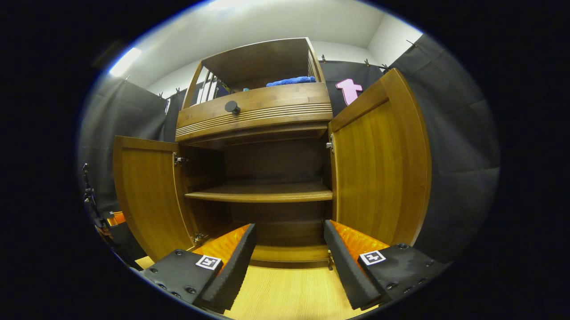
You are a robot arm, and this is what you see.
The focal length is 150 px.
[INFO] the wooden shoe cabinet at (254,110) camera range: 41.9 centimetres
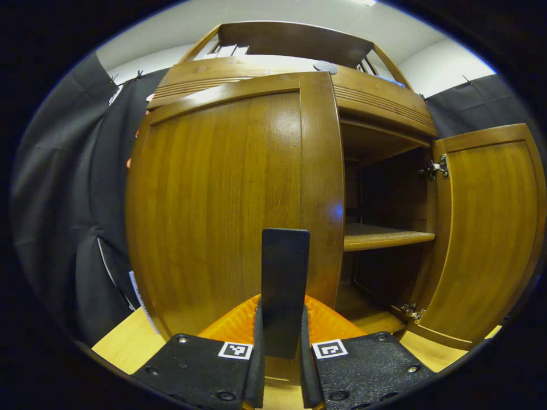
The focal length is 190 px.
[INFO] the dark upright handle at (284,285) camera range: 9.9 centimetres
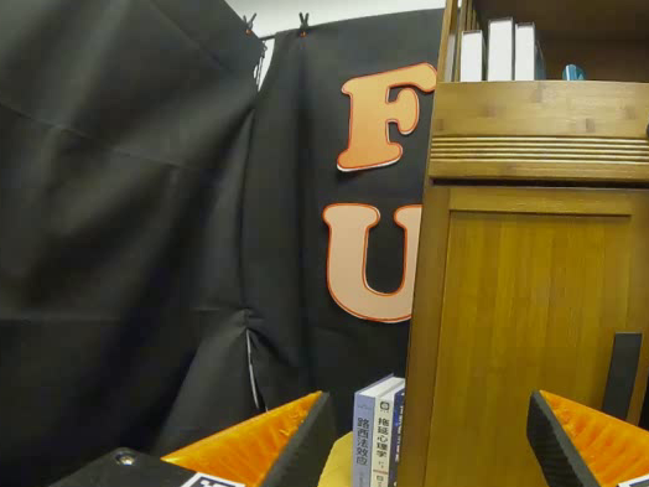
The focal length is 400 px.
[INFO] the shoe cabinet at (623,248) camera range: 33.5 centimetres
